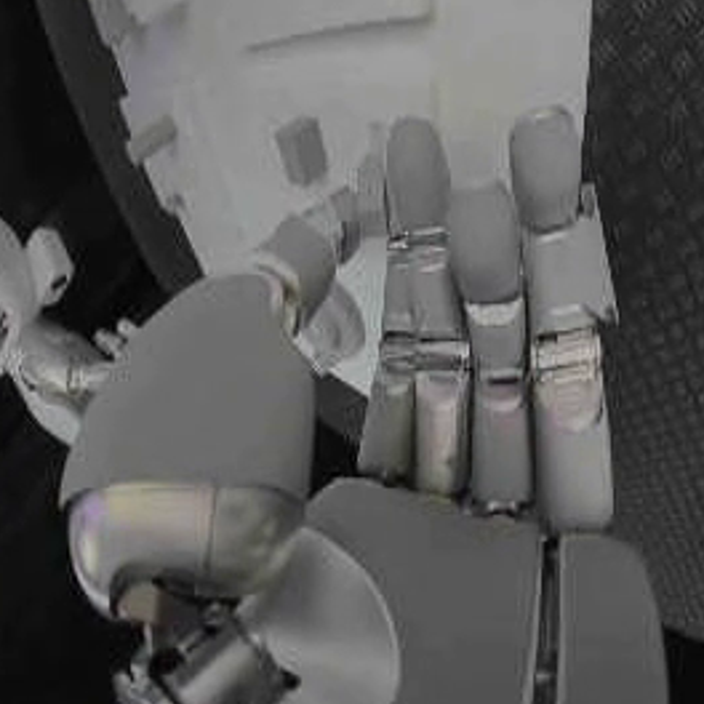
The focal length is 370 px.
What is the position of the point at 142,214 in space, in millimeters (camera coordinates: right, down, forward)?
(-319, -157, 476)

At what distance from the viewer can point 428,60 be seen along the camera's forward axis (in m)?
0.107

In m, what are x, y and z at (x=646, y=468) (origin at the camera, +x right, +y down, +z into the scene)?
(0.159, 0.058, 0.158)

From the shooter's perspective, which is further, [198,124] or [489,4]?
[198,124]

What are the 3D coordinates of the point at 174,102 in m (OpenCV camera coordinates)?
(-0.124, -0.133, 0.205)

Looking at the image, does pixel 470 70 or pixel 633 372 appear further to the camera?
pixel 633 372

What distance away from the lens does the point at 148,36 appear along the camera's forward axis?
19.5 centimetres

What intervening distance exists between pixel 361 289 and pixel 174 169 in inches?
7.16

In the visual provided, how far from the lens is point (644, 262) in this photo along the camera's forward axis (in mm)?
104

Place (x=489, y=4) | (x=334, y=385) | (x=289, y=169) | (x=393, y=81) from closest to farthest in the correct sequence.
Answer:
(x=489, y=4) < (x=393, y=81) < (x=289, y=169) < (x=334, y=385)

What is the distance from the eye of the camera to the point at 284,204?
0.209 meters

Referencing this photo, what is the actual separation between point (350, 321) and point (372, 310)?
16 millimetres

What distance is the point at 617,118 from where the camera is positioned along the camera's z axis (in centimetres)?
8.4

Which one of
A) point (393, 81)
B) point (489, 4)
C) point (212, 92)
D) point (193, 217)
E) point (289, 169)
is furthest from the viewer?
point (193, 217)

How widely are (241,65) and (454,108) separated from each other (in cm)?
12.0

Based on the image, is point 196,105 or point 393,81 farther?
point 196,105

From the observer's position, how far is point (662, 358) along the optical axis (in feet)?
0.392

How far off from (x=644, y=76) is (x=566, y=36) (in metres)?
0.026

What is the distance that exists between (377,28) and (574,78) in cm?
7.2

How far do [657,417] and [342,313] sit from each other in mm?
183

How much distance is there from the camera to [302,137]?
0.457 ft

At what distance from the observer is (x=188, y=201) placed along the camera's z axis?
11.15 inches

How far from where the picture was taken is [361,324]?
0.239 m
